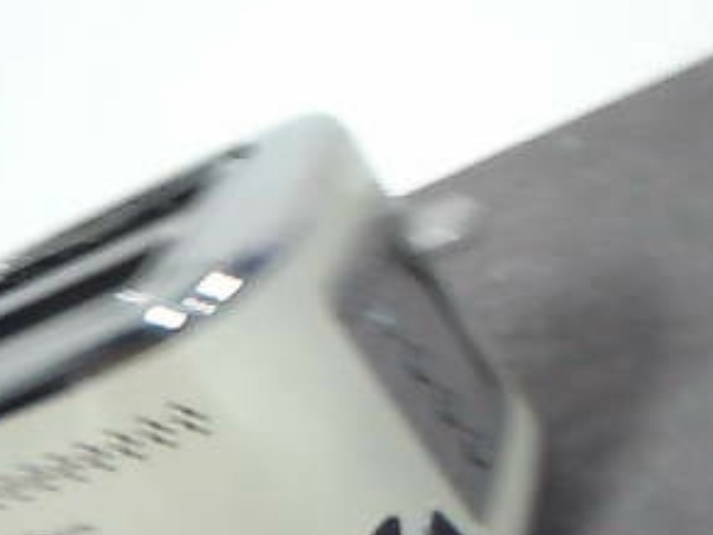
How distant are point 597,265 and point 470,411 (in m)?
0.225

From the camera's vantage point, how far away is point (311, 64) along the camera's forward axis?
2.756 feet

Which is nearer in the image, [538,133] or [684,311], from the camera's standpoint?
[684,311]

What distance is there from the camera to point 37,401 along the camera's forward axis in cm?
36.2

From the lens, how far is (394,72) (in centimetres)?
82.8

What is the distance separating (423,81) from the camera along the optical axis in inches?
32.61

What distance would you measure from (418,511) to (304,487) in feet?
0.143

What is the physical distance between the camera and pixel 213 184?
42.7cm

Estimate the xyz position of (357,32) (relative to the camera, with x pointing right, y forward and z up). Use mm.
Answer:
(1, 818, 171)

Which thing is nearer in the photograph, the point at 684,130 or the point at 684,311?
the point at 684,311

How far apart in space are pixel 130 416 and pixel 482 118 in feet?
1.747

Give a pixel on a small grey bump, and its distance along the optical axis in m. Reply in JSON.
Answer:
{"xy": [445, 218], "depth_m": 0.403}

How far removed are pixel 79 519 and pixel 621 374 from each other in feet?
0.837

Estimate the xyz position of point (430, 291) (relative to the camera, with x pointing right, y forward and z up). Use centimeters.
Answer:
(2.9, 42.0, -0.9)

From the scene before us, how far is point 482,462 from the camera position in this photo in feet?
1.346

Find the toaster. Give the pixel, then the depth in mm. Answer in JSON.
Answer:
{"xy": [140, 504], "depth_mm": 374}

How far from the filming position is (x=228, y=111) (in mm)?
876

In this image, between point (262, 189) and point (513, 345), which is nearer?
point (262, 189)

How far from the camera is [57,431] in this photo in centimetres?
36.5
